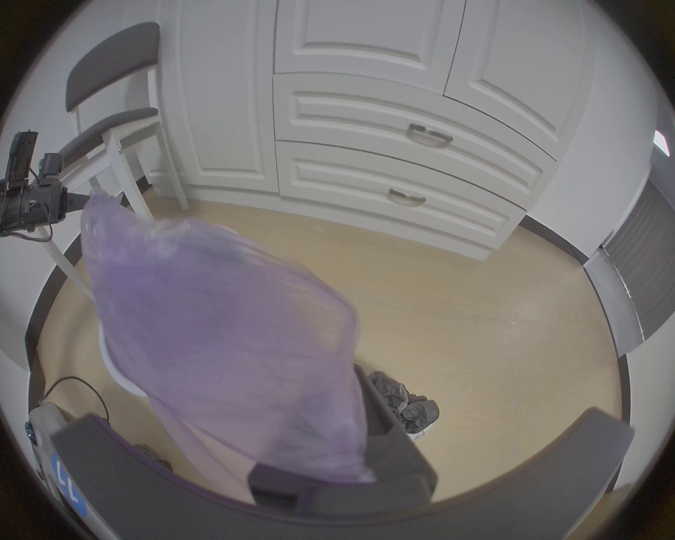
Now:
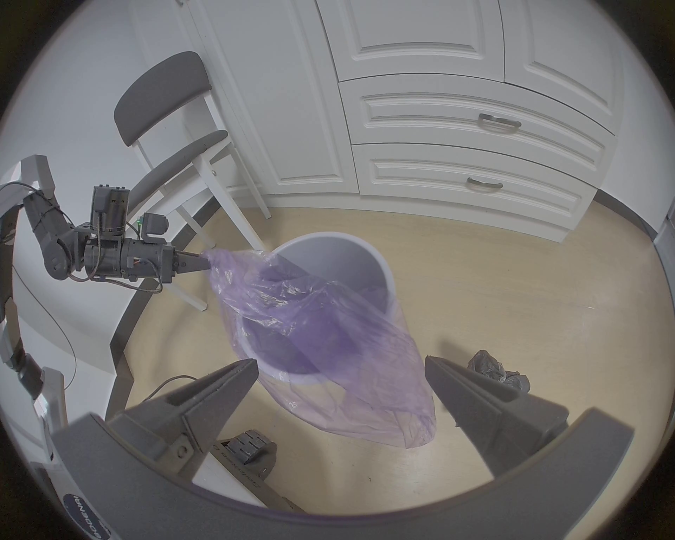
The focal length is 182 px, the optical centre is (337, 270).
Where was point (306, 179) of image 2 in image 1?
[227, 172]
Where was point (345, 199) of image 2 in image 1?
[265, 198]
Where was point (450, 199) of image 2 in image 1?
[370, 209]
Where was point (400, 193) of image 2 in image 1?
[321, 198]
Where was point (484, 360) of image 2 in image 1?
[380, 383]
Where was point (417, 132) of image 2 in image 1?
[342, 135]
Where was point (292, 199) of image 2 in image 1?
[213, 192]
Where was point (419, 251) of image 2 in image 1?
[332, 259]
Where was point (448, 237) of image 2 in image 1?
[365, 248]
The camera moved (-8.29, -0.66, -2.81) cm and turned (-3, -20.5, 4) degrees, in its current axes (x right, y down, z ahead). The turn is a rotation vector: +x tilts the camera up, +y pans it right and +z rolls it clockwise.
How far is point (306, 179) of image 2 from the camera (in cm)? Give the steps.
Match in image 1: (227, 172)
Lens distortion: too large to triangulate
Depth by eye ≈ 65.4 cm
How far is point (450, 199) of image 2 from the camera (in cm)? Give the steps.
Match in image 1: (370, 209)
Lens distortion: too large to triangulate
Depth by eye ≈ 50.2 cm
